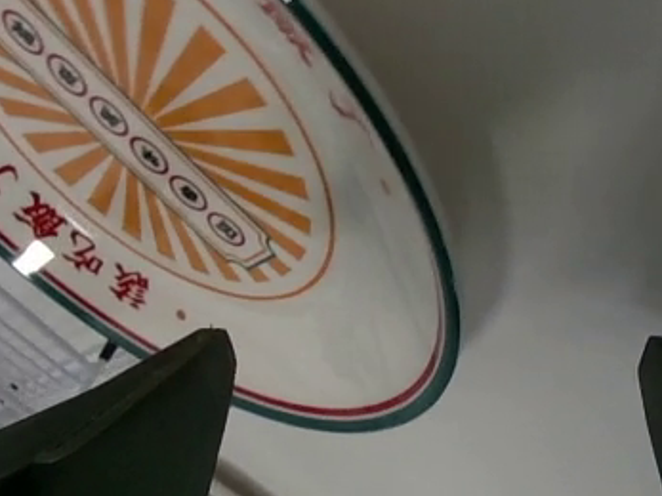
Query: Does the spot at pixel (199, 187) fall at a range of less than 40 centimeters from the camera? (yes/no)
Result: Yes
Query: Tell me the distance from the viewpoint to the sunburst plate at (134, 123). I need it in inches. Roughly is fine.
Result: ~8 inches
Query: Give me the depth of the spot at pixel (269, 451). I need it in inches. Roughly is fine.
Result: ~14 inches
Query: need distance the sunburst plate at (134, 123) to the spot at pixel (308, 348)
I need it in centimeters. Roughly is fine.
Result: ~8 centimeters
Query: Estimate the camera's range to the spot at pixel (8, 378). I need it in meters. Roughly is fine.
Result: ~0.53 meters
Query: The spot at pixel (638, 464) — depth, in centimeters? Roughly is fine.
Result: ~20 centimeters
